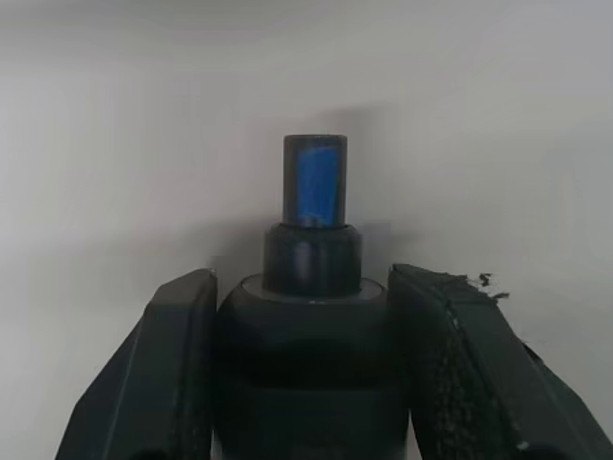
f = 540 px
(1) Which one's further back, pixel (465, 226) or pixel (172, 353)?
Solution: The farther one is pixel (465, 226).
(2) Determine whether pixel (200, 255) is positioned farther from the camera than pixel (75, 456).
Solution: yes
(3) If you measured straight from pixel (465, 226) to pixel (319, 131) with a ruler, what would you get? Use meters.
Solution: About 0.033 metres, straight-line.
